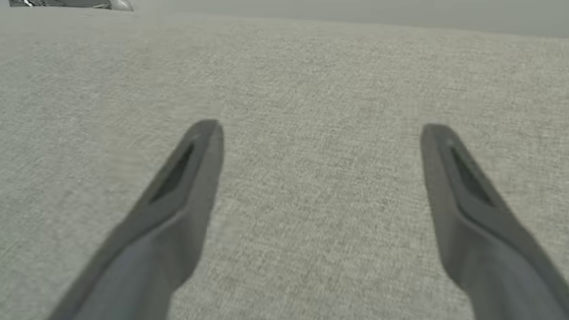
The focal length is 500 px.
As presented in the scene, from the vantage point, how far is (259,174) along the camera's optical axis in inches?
8.33

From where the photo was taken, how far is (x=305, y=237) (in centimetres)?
18.1

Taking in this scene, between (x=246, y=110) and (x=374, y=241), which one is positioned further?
(x=246, y=110)

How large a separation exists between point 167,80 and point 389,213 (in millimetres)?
167

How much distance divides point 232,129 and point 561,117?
149 mm

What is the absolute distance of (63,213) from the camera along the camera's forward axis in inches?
8.41

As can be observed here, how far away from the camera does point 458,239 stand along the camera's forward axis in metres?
0.084

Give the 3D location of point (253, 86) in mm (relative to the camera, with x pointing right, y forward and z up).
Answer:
(-17, 271, 40)

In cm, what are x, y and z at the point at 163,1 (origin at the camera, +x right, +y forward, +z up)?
(-18.7, 75.0, 24.4)

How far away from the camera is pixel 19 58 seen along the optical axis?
1.181 ft

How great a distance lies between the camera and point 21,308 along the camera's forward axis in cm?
18.0

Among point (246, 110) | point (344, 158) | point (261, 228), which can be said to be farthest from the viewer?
point (246, 110)

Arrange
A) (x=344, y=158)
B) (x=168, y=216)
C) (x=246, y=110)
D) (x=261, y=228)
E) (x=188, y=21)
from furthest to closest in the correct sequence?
(x=188, y=21), (x=246, y=110), (x=344, y=158), (x=261, y=228), (x=168, y=216)

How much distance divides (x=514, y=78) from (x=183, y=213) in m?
0.215

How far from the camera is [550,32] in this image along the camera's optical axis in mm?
471

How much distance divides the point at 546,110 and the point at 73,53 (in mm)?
303

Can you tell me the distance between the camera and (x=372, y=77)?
264 millimetres

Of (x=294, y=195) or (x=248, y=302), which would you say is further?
(x=294, y=195)

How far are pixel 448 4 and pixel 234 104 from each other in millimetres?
347

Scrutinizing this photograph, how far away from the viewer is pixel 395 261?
167mm

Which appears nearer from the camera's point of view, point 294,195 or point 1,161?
point 294,195

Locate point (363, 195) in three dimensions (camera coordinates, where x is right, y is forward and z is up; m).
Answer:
(0.030, 0.192, -0.013)

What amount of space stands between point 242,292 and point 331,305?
0.097ft
